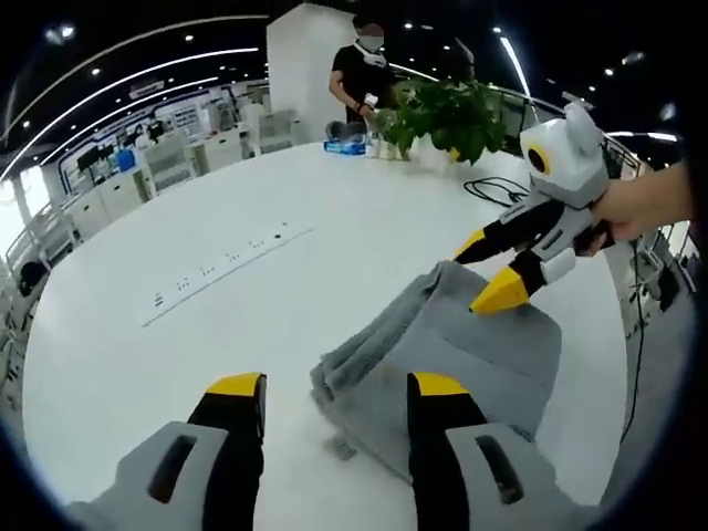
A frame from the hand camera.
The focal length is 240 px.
From the lens, point (320, 121) is about 248.1 centimetres away.
The image puts point (363, 318) at a depth of 23.2 centimetres.
The distance from the camera to point (371, 440) is 13.1 centimetres.
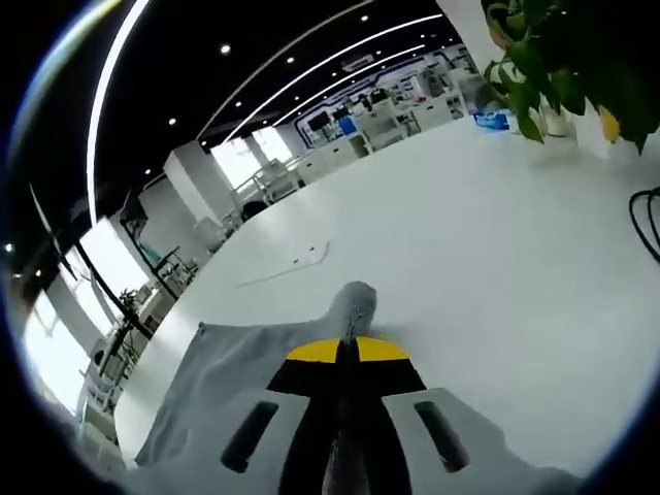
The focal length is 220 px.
From the lens, point (429, 238) is about 23.3 centimetres away.
The image puts point (424, 270) at a depth of 20.0 centimetres.
The distance from the camera to point (253, 277) is 41.5 centimetres.
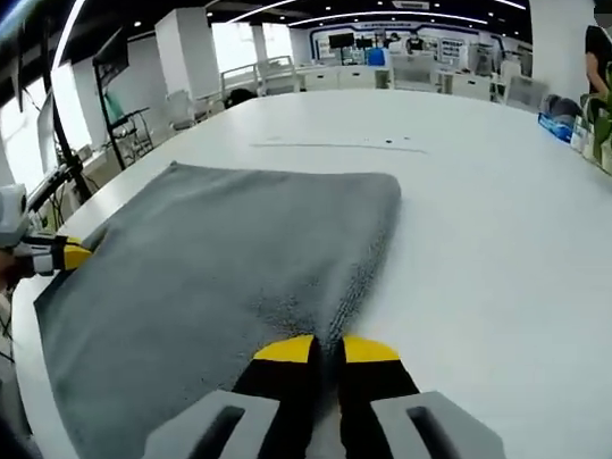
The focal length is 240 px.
From the lens, point (152, 90) is about 345.7 centimetres away.
The image puts point (227, 273) at a depth of 16.1 centimetres.
The distance from the camera to point (455, 82) is 170.2 centimetres.
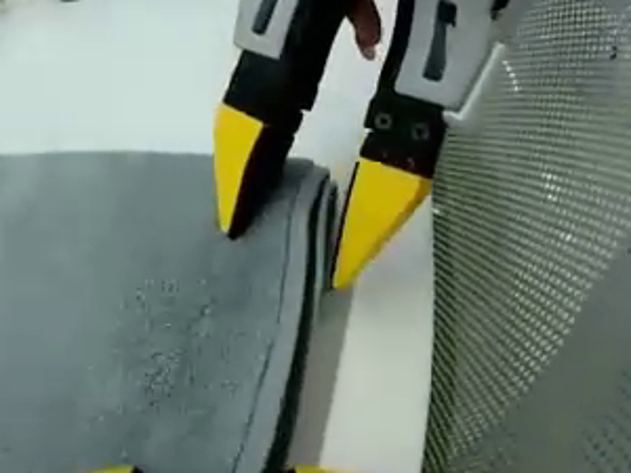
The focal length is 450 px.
From the lens, point (310, 301) is about 15.5 centimetres away.
The image puts point (99, 270) at a depth of 16.0 centimetres.
The distance from the camera to point (17, 78) is 32.4 centimetres.
